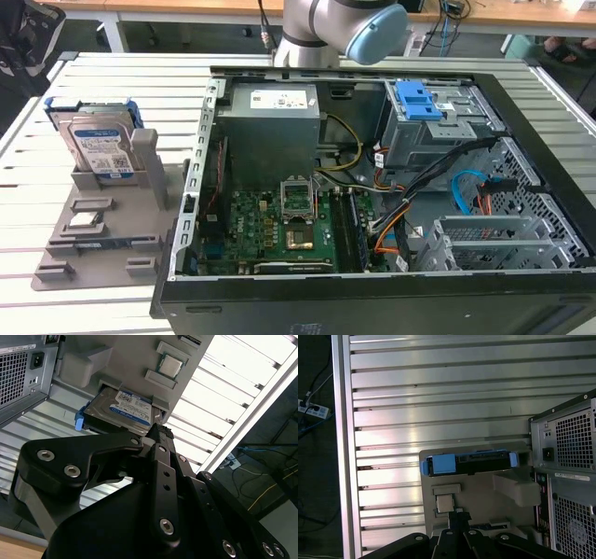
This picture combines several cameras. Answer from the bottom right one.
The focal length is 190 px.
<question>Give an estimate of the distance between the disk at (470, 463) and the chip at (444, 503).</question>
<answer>In the real scene, the disk at (470, 463) and the chip at (444, 503) are separated by 163 mm, point to point.</answer>
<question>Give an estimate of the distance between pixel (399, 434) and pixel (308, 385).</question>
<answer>In the real scene, pixel (399, 434) and pixel (308, 385) are separated by 1223 mm, point to point.</answer>
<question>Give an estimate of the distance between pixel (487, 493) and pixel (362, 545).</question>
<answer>In the real scene, pixel (487, 493) and pixel (362, 545) are separated by 268 mm, point to point.</answer>
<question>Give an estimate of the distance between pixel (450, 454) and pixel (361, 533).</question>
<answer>In the real scene, pixel (450, 454) and pixel (361, 533) are separated by 280 mm, point to point.</answer>
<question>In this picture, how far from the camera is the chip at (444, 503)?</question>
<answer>Relative to the camera, the chip at (444, 503) sits at a depth of 354 mm.</answer>
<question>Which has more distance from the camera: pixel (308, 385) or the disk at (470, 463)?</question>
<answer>Of the disk at (470, 463) and pixel (308, 385), the one farther from the camera is pixel (308, 385).</answer>
